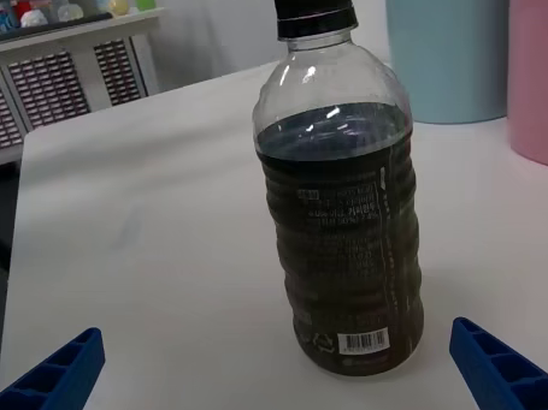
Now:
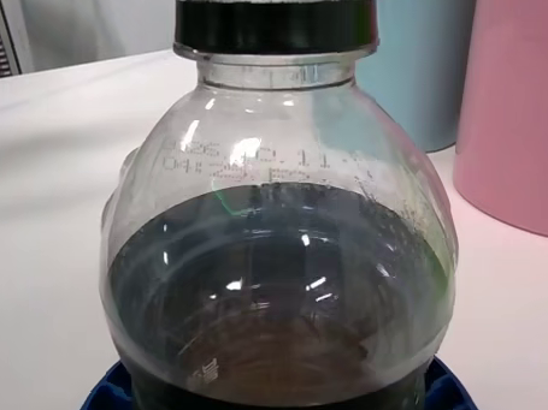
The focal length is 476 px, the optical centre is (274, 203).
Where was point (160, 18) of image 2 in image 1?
[266, 38]
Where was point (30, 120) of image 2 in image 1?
[168, 124]
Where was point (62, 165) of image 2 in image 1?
[194, 151]
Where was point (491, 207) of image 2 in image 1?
[531, 156]
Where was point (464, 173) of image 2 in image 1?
[510, 132]
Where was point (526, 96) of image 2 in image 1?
[546, 60]
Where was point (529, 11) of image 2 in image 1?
out of view
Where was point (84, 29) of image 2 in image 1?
[202, 55]
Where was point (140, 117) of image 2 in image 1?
hidden
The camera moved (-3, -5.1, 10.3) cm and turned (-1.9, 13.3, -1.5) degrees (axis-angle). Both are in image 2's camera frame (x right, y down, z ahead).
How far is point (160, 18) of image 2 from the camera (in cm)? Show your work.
Match in image 1: (266, 38)
Lens distortion: small
Without the rotation = (266, 38) rotated by (1.9, -13.3, 1.5) degrees = (157, 13)
Shift in y = 13 − 18 = -5 px, too small to triangulate
Depth ≈ 109.2 cm
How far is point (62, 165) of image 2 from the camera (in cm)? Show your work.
Match in image 1: (194, 151)
Lens distortion: small
Without the rotation = (194, 151) rotated by (1.9, -13.3, 1.5) degrees = (75, 127)
Shift in y = 127 − 165 = -38 px
Pixels from centre = 127 − 203 = -76 px
Depth = (focal length × move down − pixels from centre × move ahead) / shift = (476 × (-5.1) − (-76) × 10.3) / (-38) = (-2427.6 − (-782.8)) / (-38) = -1644.8 / (-38) = 43.3 cm
